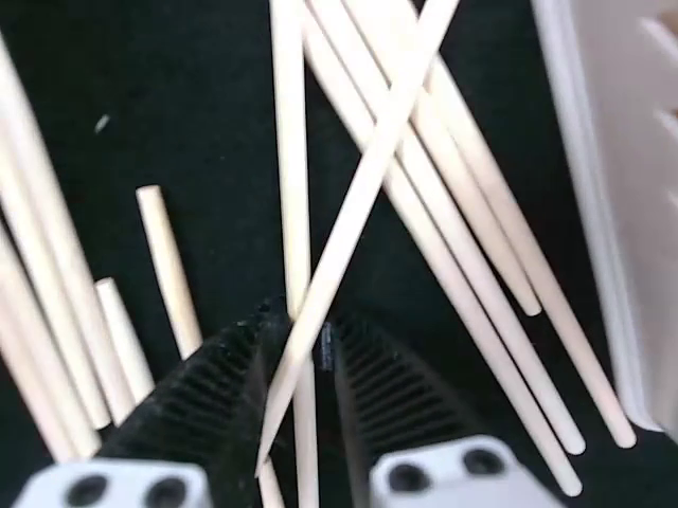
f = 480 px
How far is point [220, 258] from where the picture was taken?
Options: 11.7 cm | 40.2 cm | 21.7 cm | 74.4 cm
11.7 cm
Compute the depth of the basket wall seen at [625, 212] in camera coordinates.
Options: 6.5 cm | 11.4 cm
11.4 cm
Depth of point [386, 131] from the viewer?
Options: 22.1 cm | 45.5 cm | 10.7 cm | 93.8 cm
10.7 cm
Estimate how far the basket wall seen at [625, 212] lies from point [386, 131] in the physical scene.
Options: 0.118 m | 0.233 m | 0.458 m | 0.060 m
0.060 m
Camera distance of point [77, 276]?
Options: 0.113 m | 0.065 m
0.113 m
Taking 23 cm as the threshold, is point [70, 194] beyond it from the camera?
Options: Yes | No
No
